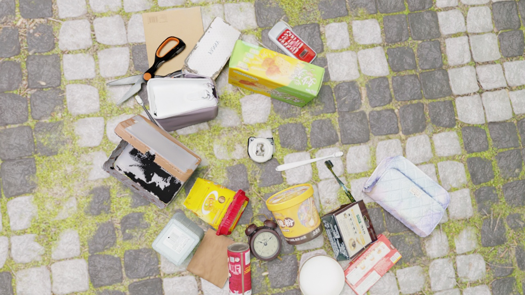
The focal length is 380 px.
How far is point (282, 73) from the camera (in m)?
0.864
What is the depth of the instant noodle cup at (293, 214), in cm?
90.3
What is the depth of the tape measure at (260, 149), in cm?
94.4
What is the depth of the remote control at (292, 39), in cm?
98.3
